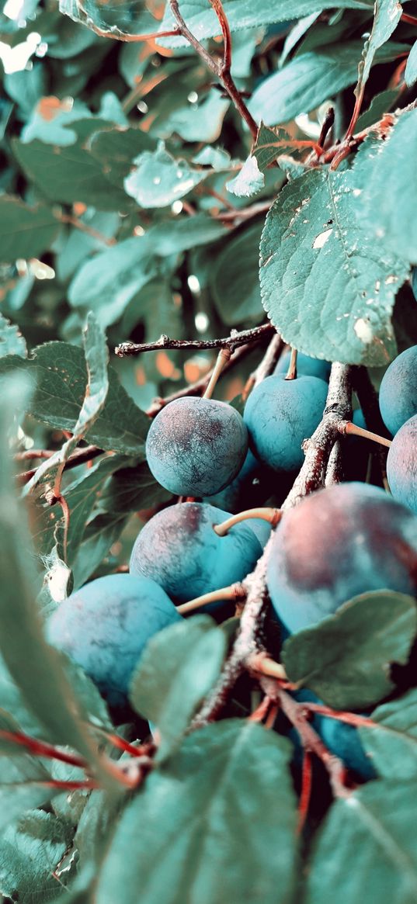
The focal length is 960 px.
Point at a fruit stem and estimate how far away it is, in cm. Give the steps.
Pixel: (213, 597)
Opposite edges: (176, 609), (244, 588)
Apparent size = √((244 - 176)² + (609 - 588)²) = 71 px
Real size ≈ 1.6 cm
Distance = focal length × real size / apparent size = 960 × 1.6 / 71 = 21.6 cm
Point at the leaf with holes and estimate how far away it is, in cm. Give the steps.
Pixel: (329, 271)
Opposite edges: (304, 175), (352, 363)
Apparent size = √((352 - 304)² + (363 - 175)²) = 194 px
Real size ≈ 5.1 cm
Distance = focal length × real size / apparent size = 960 × 5.1 / 194 = 25.2 cm
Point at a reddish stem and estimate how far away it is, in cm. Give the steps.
Pixel: (305, 790)
Opposite edges: (298, 834), (308, 750)
Apparent size = √((308 - 298)² + (834 - 750)²) = 85 px
Real size ≈ 1.6 cm
Distance = focal length × real size / apparent size = 960 × 1.6 / 85 = 18.1 cm
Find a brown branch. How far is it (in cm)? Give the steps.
Pixel: (195, 344)
Opposite edges: (115, 351), (272, 330)
Apparent size = √((272 - 115)² + (351 - 330)²) = 158 px
Real size ≈ 5.0 cm
Distance = focal length × real size / apparent size = 960 × 5.0 / 158 = 30.4 cm
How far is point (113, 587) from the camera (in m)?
0.215
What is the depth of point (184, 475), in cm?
27.6
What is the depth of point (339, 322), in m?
0.241
